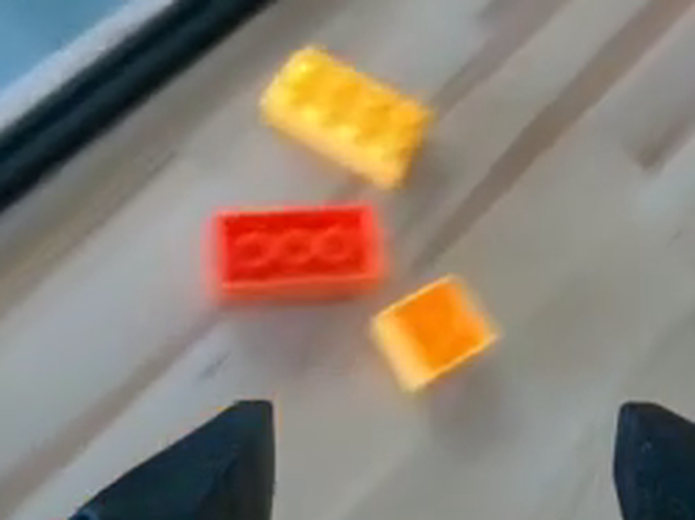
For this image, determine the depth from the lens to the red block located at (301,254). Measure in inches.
14.1 in

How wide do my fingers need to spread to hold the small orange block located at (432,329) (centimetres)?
4.0 cm

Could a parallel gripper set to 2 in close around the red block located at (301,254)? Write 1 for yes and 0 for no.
1

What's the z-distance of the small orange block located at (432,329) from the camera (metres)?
0.348 m

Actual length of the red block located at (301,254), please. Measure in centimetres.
6.6 cm

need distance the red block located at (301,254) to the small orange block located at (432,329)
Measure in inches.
2.4 in

